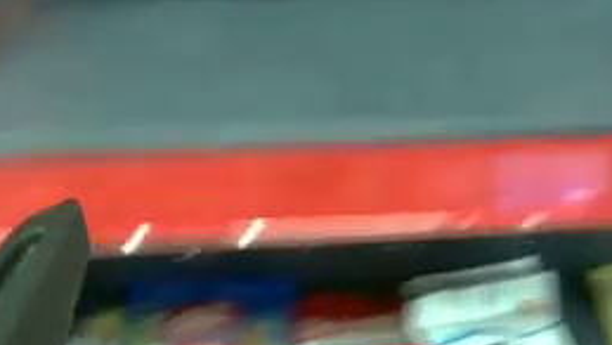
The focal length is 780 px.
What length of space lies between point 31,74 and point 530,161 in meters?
0.25

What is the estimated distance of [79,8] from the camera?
466 millimetres

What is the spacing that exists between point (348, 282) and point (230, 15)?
432 mm

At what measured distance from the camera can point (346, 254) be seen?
0.80 m

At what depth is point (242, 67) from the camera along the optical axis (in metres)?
0.41

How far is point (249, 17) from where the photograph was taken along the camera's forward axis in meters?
0.45

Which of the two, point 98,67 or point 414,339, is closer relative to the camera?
point 98,67

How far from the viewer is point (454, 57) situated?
40.9cm

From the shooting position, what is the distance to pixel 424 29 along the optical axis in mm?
437

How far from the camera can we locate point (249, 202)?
35.4 centimetres

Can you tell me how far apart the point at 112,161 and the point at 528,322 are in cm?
50.8

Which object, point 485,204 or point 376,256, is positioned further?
point 376,256

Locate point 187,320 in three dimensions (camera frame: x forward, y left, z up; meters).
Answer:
(0.754, 0.116, -0.147)

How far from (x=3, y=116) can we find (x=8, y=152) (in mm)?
30

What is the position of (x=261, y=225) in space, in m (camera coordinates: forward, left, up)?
(0.355, 0.020, -0.025)

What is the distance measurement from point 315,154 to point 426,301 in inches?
16.76

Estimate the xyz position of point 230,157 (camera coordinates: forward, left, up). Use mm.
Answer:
(349, 33, 6)

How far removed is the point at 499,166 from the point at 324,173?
3.16 inches

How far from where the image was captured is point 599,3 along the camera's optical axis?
45.8 cm

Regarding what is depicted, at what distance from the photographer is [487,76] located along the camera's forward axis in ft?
1.29
